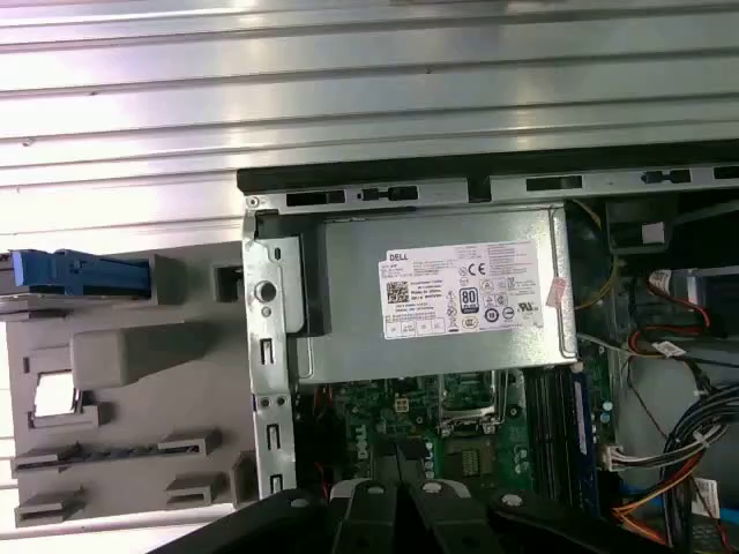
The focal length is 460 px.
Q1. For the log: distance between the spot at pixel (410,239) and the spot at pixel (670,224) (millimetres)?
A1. 200 mm.

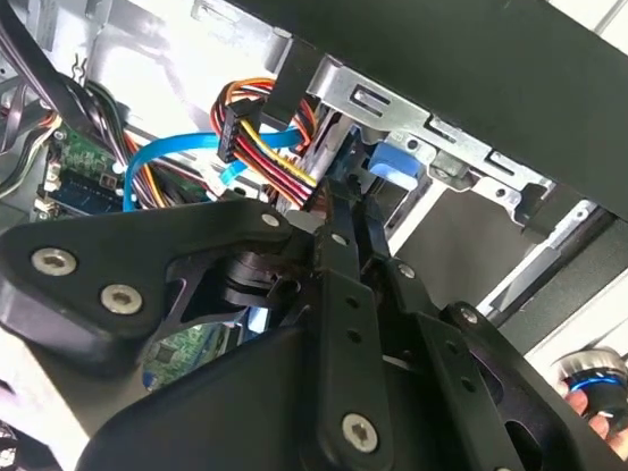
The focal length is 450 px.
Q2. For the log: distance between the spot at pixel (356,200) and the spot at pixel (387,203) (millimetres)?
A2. 14 mm.

